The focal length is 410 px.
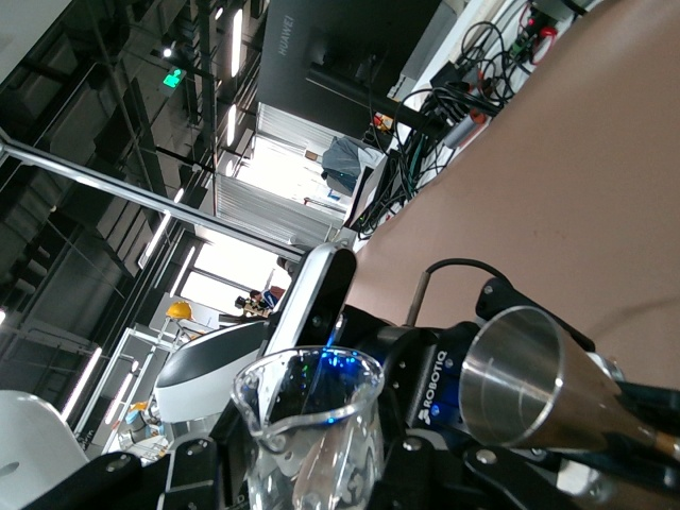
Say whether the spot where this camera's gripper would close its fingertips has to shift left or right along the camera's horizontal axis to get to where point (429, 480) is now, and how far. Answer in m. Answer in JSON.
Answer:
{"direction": "right", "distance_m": 0.032}

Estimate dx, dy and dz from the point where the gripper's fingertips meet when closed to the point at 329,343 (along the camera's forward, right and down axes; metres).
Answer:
(0.088, 0.003, -0.007)

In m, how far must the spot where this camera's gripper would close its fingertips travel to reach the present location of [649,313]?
0.239

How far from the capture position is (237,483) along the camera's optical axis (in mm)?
128

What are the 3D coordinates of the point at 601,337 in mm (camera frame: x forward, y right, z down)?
(299, 190, 59)

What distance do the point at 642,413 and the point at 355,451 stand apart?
108 millimetres

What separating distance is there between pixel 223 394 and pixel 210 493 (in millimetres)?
215

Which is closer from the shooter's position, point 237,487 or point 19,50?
point 237,487

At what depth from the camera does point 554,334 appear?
0.139m

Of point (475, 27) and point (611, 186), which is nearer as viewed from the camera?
point (611, 186)

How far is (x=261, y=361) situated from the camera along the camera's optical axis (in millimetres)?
156

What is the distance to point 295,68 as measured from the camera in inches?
38.82

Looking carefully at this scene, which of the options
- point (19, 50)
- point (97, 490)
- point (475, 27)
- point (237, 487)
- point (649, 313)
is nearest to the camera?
point (97, 490)

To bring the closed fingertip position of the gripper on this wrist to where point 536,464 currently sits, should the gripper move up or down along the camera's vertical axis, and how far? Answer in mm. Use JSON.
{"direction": "down", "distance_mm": 29}

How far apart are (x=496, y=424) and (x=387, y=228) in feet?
2.990

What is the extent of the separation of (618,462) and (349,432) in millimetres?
105

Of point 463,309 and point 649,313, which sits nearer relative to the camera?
point 649,313

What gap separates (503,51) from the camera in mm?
673

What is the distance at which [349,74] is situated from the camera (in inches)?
37.74

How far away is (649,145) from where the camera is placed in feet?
1.058

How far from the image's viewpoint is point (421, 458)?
10.8 cm

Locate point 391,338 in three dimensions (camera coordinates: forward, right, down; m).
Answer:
(0.265, 0.031, 0.052)

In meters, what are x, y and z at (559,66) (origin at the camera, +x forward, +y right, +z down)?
(0.502, 0.267, -0.235)

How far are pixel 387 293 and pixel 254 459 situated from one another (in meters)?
0.724

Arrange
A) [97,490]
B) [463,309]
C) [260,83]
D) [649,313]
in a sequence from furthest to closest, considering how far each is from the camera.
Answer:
[260,83]
[463,309]
[649,313]
[97,490]

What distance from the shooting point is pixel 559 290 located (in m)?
0.360

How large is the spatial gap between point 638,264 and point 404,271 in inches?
20.03
